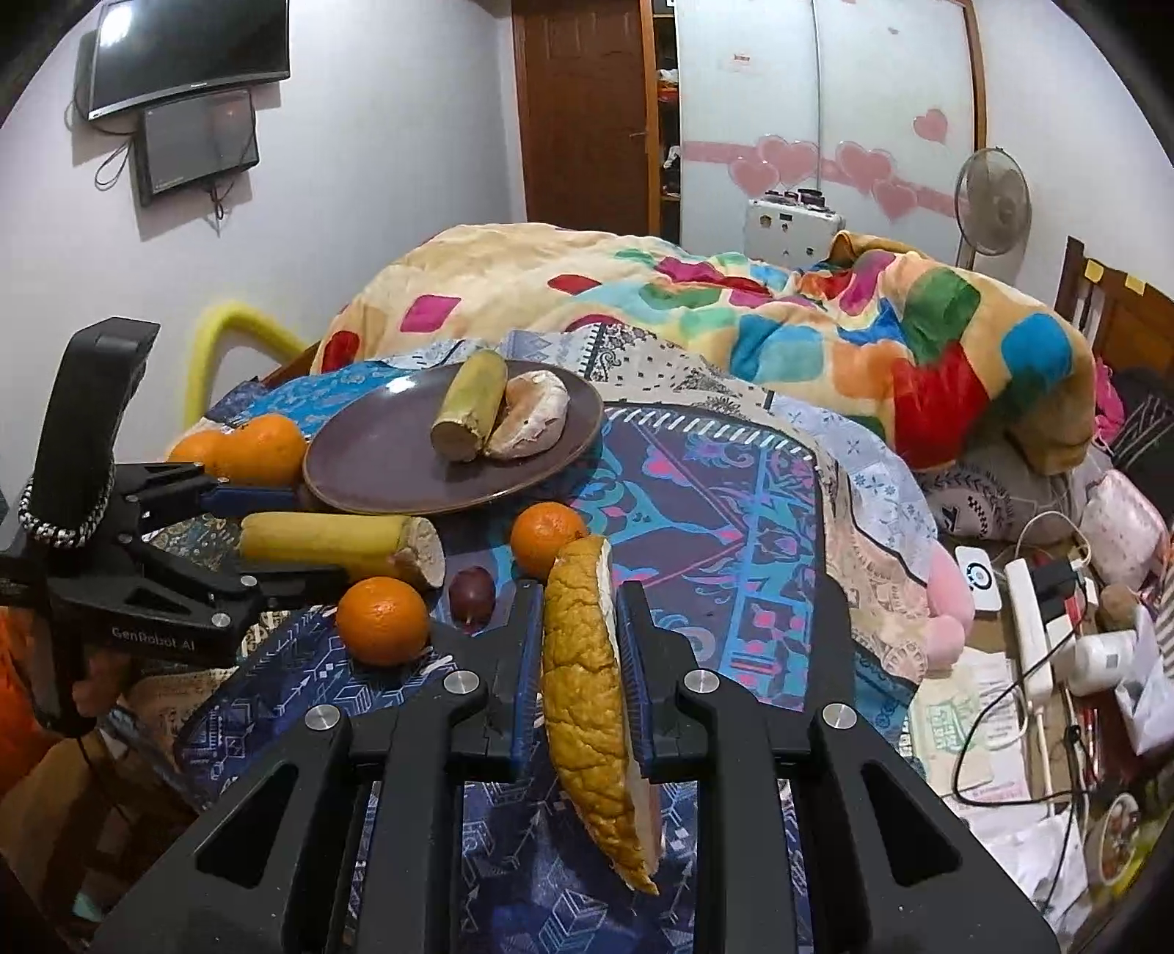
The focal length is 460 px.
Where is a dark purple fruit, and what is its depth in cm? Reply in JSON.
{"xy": [470, 591], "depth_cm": 18.1}
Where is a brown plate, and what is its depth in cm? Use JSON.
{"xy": [373, 459], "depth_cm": 27.5}
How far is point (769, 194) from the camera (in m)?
1.370
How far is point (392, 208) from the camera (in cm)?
155.3
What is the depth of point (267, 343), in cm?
117.2
